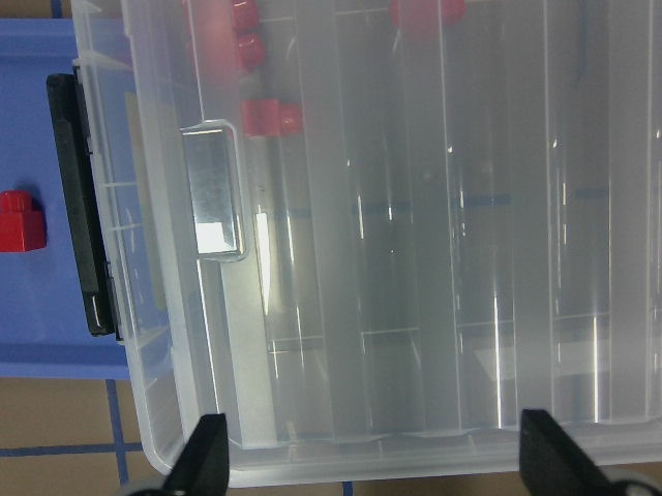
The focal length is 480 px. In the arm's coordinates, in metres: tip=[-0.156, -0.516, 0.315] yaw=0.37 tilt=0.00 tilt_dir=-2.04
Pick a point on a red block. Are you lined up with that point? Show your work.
Red block: pixel (21, 219)
Where the gripper would land: (349, 271)
Error right in the image ≈ -0.302 m
Error up in the image ≈ 0.060 m
Image right, in the arm's axes = (cos(yaw), sin(yaw)) = (cos(0.37), sin(0.37)) = (0.932, 0.362)
Image up, in the arm's axes = (-sin(yaw), cos(yaw)) = (-0.362, 0.932)
Move = error right · image right + error up · image up = -0.302 · (0.932, 0.362) + 0.060 · (-0.362, 0.932) = (-0.303, -0.053) m
New position = tip + move = (-0.156, -0.516) + (-0.303, -0.053) = (-0.459, -0.569) m
Length of the move = √((-0.303)² + (-0.053)²) = 0.308 m
Lined up (within 0.02 m)? 0.308 ≥ 0.02, so no
